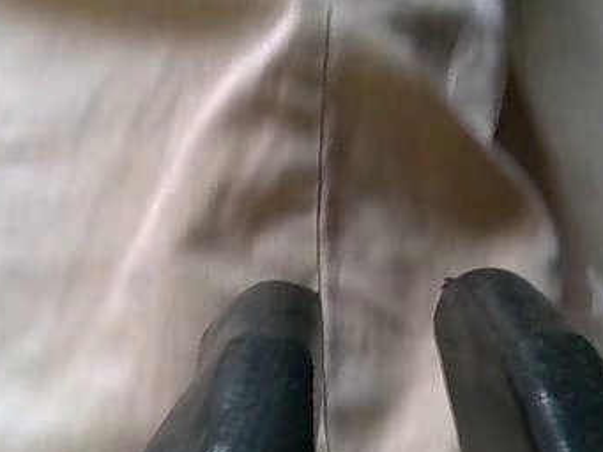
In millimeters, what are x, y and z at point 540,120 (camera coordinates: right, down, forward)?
(120, -53, 346)

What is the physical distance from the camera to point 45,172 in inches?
8.21

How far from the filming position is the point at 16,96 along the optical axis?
0.754ft

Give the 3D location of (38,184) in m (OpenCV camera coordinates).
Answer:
(-0.073, -0.012, 0.207)

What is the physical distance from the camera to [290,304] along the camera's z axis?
8.6 cm

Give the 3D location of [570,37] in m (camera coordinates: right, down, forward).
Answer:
(0.143, -0.100, 0.366)

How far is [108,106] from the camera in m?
0.211

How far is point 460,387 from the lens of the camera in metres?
0.087

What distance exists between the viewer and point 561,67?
0.358 metres

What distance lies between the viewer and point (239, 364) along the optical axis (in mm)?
70

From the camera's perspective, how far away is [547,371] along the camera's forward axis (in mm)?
66

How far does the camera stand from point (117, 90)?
0.702 ft
